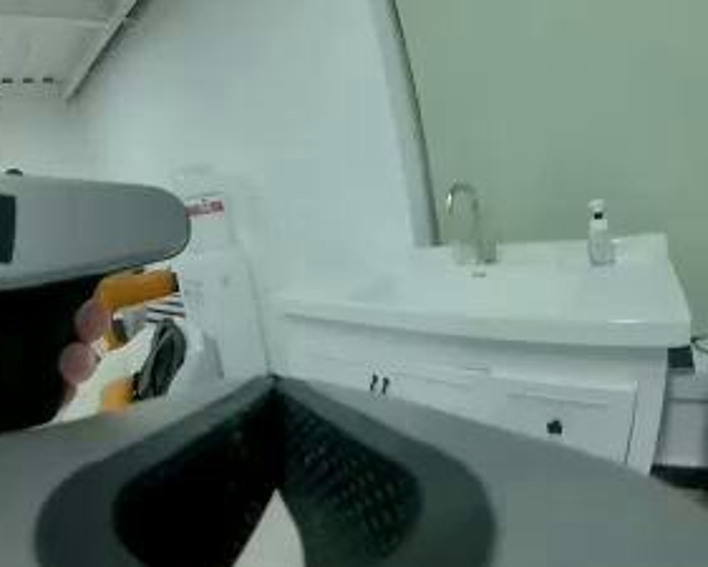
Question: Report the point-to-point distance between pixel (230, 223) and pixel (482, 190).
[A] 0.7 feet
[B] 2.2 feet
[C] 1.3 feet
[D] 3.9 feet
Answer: D

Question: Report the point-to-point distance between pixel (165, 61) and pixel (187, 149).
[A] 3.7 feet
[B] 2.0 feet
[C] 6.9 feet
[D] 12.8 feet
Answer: B

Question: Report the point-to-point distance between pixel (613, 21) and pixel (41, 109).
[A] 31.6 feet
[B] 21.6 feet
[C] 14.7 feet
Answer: C

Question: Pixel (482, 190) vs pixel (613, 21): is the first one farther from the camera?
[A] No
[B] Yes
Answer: B

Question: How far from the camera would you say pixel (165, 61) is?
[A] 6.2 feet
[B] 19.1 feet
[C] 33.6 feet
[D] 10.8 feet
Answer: A

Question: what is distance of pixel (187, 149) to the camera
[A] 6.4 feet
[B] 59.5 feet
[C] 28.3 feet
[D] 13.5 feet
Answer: A

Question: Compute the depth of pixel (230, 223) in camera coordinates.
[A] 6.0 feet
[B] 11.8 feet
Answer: A

